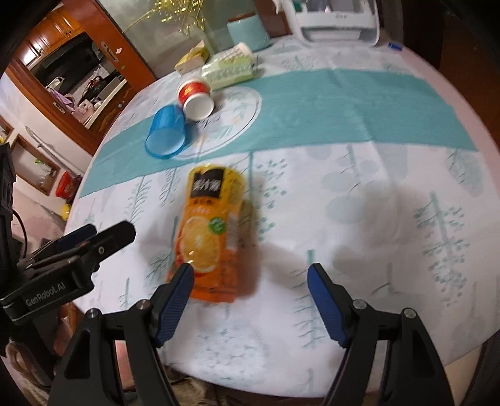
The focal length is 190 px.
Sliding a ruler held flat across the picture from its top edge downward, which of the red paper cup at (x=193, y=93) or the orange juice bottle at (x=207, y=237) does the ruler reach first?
the red paper cup
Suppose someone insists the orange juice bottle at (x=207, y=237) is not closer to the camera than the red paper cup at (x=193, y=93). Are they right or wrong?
wrong
